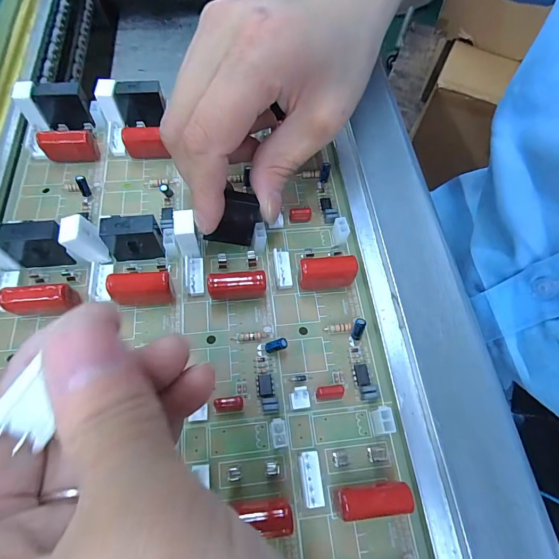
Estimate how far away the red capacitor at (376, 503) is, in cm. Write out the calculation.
Edge pixels: (339, 505), (413, 495)
True size ≈ 2.8 cm
Apparent size = sqrt((413 - 339)^2 + (505 - 495)^2) = 75 px
Focal length ≈ 360 px
Depth = focal length * true size / apparent size = 360 * 2.8 / 75 = 13.4 cm
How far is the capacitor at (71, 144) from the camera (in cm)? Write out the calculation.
Edge pixels: (39, 148), (98, 145)
True size ≈ 3.3 cm
Apparent size = sqrt((98 - 39)^2 + (148 - 145)^2) = 59 px
Depth = focal length * true size / apparent size = 360 * 3.3 / 59 = 20.1 cm
